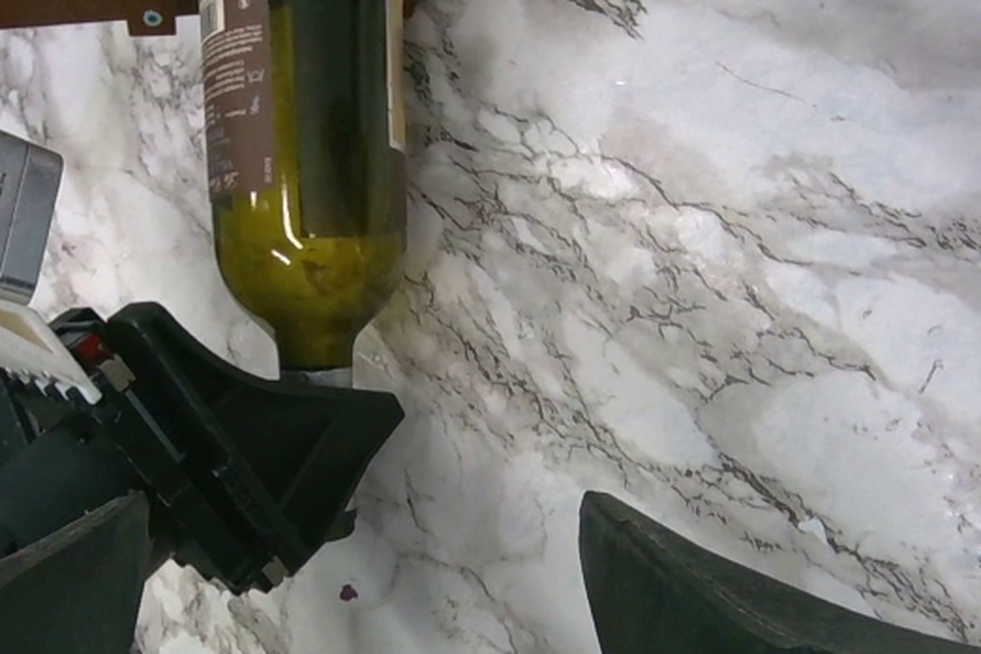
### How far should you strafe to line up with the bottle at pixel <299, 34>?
2.3 centimeters left

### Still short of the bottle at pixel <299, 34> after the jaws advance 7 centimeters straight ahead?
Yes

